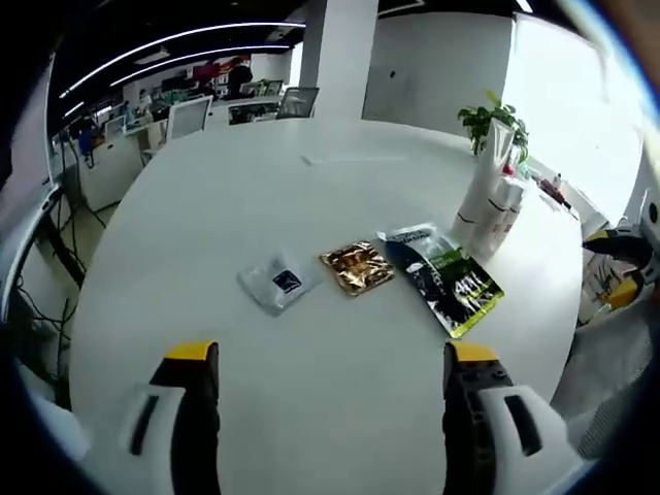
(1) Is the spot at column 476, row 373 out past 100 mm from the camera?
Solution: No.
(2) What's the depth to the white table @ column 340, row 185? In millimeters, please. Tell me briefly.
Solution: Roughly 373 mm.
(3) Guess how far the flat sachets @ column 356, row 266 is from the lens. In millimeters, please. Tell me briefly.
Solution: Approximately 232 mm.
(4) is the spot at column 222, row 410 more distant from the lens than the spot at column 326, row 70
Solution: No.
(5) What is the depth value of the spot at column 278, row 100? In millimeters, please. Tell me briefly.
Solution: Roughly 1906 mm from the viewpoint.
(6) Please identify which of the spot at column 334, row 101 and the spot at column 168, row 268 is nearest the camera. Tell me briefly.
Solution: Going with the spot at column 168, row 268.
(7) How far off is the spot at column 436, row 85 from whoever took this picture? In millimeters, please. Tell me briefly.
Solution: 1990 mm from the camera.
